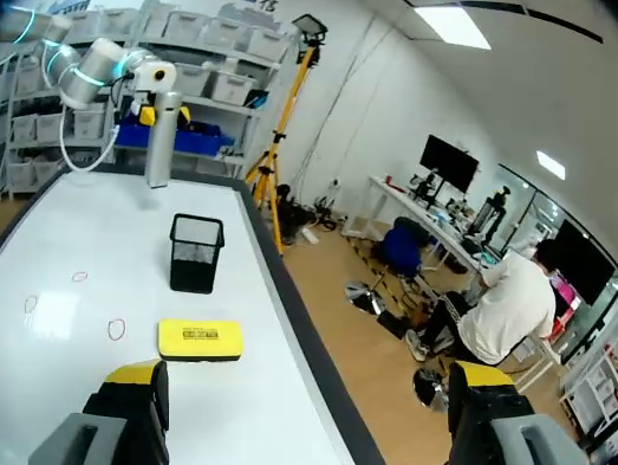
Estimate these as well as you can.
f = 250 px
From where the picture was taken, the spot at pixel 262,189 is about seven feet away.
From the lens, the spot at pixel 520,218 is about thirteen feet away.
